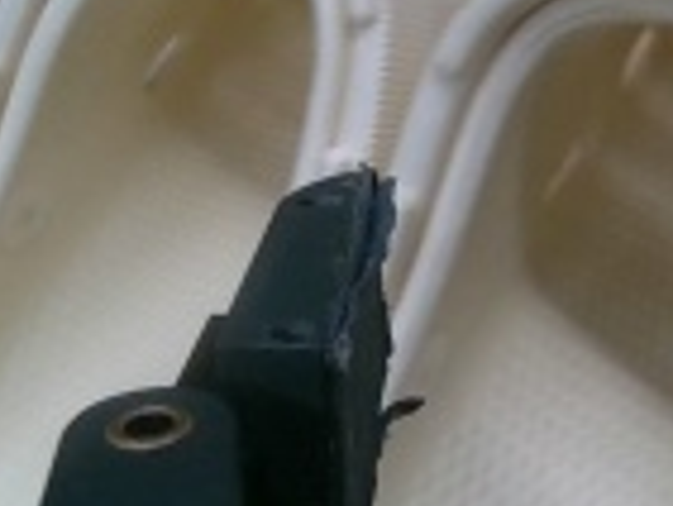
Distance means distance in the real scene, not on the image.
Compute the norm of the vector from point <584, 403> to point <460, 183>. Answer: 7.2 cm
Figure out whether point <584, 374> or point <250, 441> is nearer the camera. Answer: Point <250, 441>
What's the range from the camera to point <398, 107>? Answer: 16.2 cm
